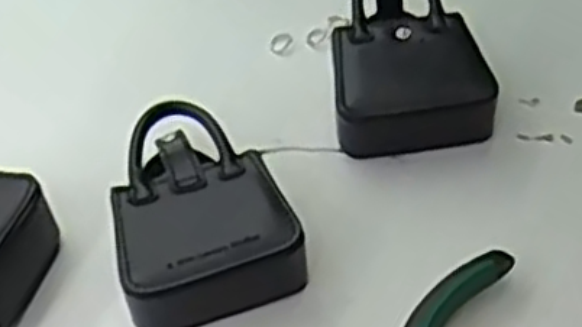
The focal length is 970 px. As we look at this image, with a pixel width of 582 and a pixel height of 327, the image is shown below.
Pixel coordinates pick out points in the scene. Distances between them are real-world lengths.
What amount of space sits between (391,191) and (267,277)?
0.10 metres

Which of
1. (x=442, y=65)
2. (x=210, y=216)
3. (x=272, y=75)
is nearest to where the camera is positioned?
(x=210, y=216)

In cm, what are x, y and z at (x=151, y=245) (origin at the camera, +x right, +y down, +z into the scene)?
(-5.8, 3.4, 40.3)

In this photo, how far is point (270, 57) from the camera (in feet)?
1.72

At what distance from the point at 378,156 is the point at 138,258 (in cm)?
13.2

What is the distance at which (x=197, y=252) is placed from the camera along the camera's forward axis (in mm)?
399

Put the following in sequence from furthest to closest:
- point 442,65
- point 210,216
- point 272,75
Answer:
point 272,75 → point 442,65 → point 210,216

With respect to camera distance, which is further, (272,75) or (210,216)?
(272,75)

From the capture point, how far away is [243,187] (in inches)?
16.47

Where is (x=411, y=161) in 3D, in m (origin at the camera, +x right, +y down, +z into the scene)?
(0.059, -0.001, 0.470)

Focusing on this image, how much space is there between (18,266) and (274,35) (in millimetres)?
190

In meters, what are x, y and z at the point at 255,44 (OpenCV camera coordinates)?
(-0.019, -0.065, 0.529)

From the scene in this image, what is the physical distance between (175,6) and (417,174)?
0.592 ft

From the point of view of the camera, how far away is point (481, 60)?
46.6 cm

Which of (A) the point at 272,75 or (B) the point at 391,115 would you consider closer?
(B) the point at 391,115

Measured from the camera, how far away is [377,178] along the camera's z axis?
0.47m

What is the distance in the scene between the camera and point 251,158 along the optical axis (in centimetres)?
43.1

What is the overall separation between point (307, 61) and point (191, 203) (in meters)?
0.14

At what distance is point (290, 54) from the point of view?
0.52m

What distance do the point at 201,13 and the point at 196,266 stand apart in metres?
0.20

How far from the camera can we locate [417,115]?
449 mm

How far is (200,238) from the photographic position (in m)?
0.40
